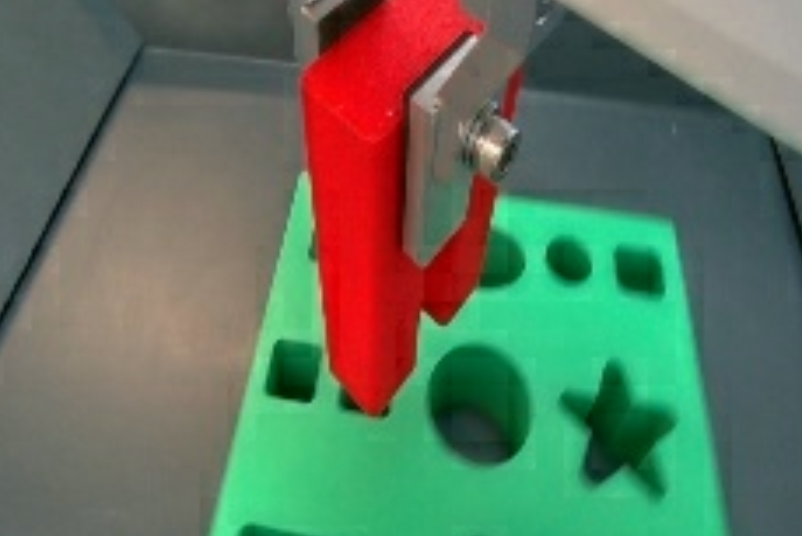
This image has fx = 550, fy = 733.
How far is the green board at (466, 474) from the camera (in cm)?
25.5
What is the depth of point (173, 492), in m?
0.31
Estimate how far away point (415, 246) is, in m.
0.14
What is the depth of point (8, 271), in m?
0.37
